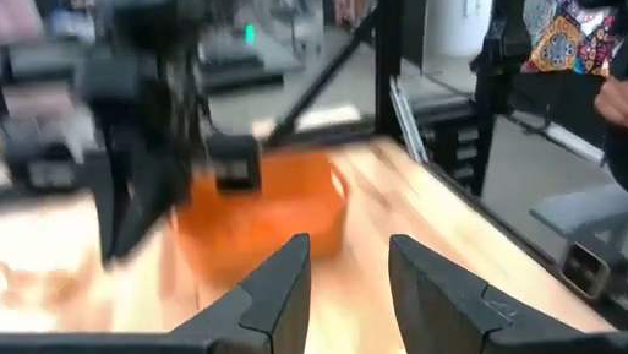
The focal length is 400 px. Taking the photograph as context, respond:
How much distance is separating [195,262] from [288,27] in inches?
194.91

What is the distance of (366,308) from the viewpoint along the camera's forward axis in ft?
1.296

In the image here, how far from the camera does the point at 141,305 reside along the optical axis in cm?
41.9

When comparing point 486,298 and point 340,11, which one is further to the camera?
point 340,11

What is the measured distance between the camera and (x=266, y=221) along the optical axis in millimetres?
529

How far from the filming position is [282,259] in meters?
0.087

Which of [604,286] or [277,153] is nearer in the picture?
[604,286]

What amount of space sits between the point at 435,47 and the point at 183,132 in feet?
13.253

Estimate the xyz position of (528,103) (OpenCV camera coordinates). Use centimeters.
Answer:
(155.2, -53.1, 286.2)

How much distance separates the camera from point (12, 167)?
0.938 ft

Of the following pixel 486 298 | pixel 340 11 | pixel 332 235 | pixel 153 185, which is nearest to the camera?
pixel 486 298

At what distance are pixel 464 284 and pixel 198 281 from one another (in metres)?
0.414

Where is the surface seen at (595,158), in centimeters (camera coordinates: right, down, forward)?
(166.9, -10.8, 233.1)

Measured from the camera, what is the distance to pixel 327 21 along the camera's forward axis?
5.158 metres

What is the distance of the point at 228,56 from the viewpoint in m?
1.045

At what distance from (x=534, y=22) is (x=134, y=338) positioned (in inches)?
120.31

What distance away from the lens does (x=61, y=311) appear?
417 millimetres

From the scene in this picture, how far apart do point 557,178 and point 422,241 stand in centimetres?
213.2

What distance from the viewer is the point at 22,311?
42.1 cm

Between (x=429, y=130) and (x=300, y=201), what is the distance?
13.54 inches

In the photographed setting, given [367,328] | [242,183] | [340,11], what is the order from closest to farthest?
[242,183] < [367,328] < [340,11]

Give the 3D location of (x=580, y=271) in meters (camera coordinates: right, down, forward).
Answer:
(0.258, 0.091, 0.379)

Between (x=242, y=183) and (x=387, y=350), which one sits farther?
(x=387, y=350)
